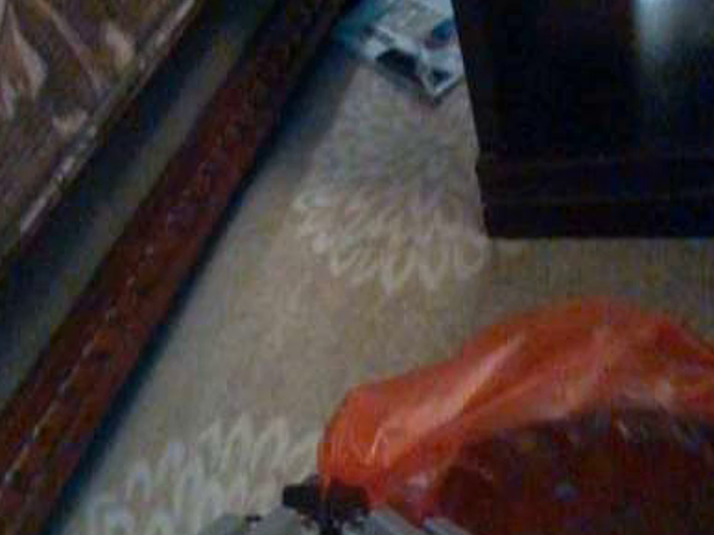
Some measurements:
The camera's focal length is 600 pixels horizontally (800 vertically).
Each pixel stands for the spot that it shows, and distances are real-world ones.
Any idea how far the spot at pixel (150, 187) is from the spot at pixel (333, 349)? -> 10.3 in
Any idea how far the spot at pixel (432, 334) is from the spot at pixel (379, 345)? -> 2.3 in
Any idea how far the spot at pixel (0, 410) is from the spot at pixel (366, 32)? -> 31.7 in
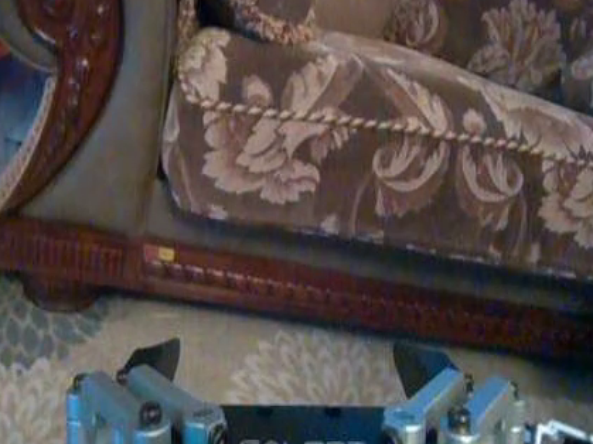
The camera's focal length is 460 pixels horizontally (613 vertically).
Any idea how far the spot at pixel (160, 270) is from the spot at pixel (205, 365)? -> 6.7 in
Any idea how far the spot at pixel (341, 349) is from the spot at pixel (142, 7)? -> 26.8 in
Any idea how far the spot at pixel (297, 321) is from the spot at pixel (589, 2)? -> 46.5 in
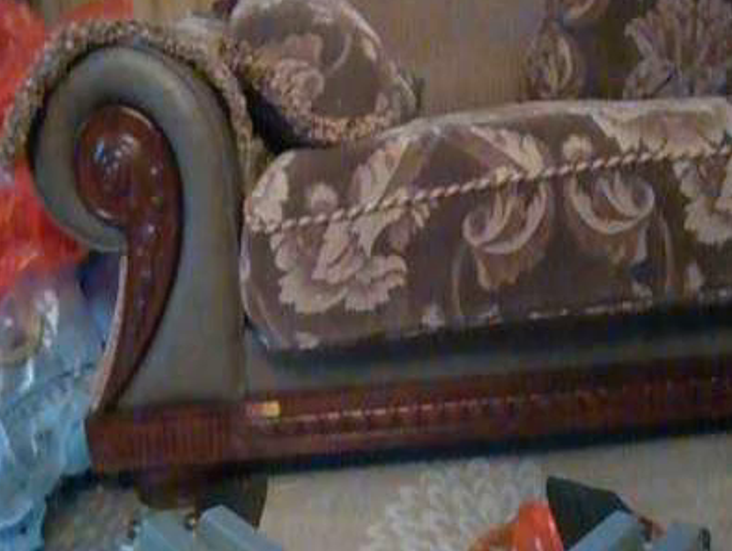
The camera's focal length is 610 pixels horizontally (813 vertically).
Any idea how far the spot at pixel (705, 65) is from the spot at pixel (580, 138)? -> 28.9 in
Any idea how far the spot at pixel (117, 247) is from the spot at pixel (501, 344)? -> 24.8 in
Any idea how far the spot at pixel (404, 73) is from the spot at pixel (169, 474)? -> 35.6 in
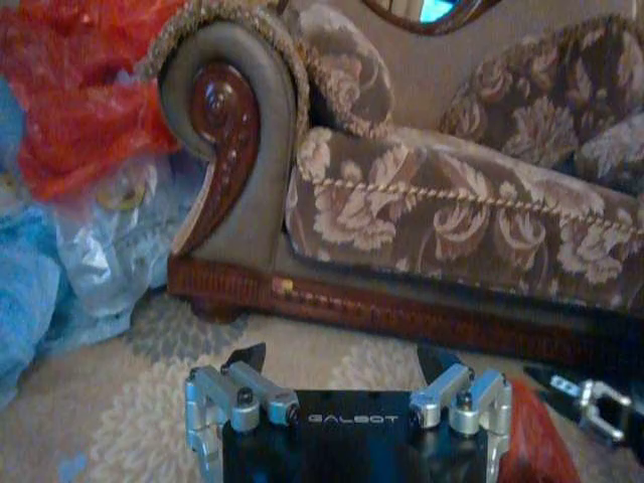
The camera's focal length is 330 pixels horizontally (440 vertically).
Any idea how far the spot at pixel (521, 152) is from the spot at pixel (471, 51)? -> 17.9 in
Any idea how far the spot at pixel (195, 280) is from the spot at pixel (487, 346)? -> 33.4 in
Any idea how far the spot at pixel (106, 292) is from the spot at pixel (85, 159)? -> 9.8 in
